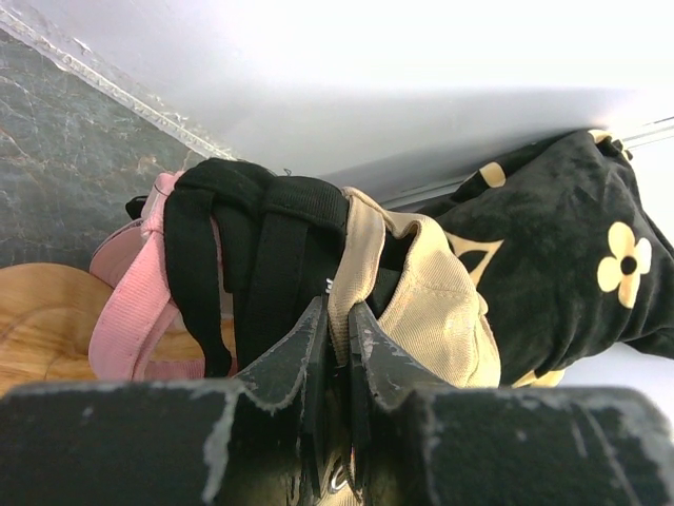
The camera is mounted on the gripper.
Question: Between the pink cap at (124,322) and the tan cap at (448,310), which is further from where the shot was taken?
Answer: The tan cap.

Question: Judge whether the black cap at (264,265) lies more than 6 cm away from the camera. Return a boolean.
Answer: True

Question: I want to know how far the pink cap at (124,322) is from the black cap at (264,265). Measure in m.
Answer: 0.050 m.

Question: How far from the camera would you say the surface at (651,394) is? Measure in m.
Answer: 0.660 m.

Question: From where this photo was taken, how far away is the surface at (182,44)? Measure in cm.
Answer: 34.5 cm.

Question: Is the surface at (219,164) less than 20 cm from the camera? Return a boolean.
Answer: True

